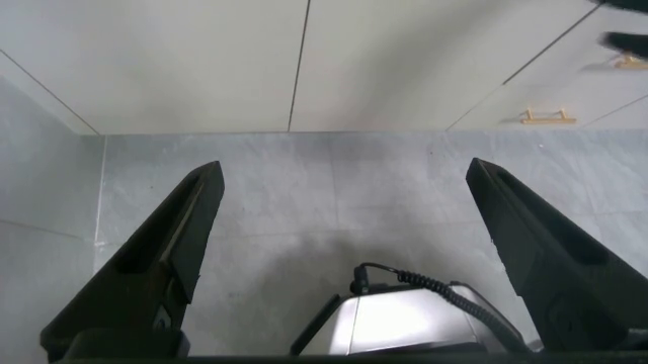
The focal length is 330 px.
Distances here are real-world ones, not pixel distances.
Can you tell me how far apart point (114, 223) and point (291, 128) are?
18.38 inches

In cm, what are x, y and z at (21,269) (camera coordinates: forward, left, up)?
(53.7, 48.8, -13.6)

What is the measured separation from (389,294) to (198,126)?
51.1cm

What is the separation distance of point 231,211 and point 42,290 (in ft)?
1.249

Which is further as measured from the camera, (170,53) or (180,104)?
(180,104)

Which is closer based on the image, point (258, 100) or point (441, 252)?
point (258, 100)

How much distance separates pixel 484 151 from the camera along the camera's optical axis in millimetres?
986

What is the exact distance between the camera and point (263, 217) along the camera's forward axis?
829mm

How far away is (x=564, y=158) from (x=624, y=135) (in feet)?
0.920

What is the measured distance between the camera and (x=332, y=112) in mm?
703

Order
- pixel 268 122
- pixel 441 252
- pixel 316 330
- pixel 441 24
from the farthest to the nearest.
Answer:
1. pixel 441 252
2. pixel 268 122
3. pixel 316 330
4. pixel 441 24

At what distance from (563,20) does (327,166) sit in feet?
1.858

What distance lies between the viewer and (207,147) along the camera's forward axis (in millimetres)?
851

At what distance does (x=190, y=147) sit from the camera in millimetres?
844

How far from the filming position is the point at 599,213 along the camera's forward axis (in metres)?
0.991

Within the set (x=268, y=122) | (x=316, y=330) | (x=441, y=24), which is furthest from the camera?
(x=268, y=122)

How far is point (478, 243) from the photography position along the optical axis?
35.35 inches

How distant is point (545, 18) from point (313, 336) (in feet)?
1.989

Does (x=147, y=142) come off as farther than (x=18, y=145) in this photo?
Yes

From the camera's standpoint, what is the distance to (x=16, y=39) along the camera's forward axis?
1.396ft

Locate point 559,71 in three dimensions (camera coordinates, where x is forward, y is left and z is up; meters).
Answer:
(0.620, -0.451, 0.218)

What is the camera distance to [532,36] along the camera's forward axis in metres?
0.514

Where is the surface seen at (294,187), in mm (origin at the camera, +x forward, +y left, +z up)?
(862, 71, -4)
